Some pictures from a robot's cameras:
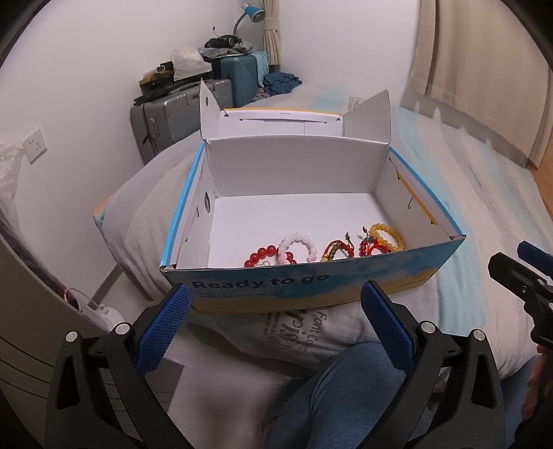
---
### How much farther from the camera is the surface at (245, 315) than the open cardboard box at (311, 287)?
0.086 m

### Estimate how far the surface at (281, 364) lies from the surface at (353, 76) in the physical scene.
1.553 m

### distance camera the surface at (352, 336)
0.258 m

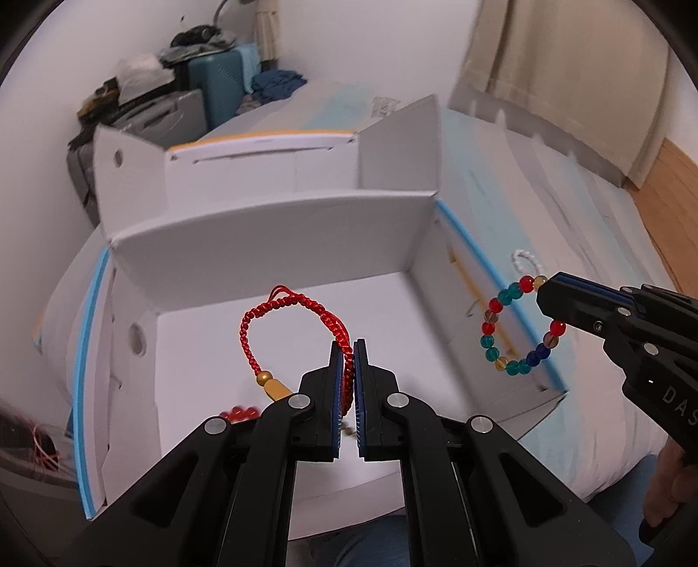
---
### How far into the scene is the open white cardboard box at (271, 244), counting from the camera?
0.249 m

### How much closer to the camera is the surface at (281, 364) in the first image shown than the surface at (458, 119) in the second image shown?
0.238 m

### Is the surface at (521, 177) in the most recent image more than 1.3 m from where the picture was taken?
No

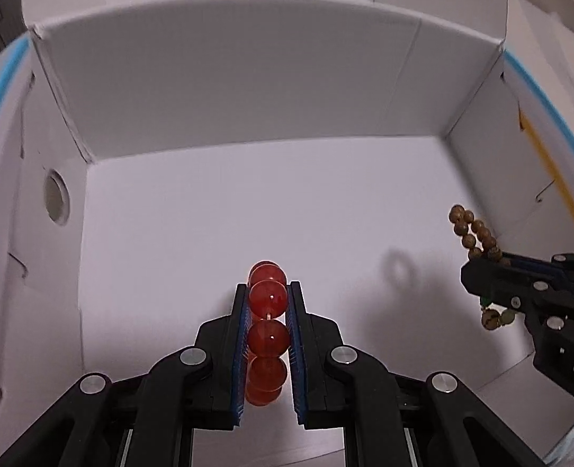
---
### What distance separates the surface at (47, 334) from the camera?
0.124 m

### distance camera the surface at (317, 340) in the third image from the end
0.279 m

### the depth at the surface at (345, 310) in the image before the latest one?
0.303 m

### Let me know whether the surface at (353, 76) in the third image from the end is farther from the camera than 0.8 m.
Yes

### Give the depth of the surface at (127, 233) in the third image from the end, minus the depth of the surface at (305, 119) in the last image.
0.126 m

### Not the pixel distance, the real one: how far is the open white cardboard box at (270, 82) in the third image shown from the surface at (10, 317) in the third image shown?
0.197 m

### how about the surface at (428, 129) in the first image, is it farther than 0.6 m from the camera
Yes

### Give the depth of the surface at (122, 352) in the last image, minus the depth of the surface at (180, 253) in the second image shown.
-0.051 m

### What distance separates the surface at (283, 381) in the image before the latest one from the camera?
0.244 m

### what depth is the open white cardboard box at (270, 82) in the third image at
0.195 m

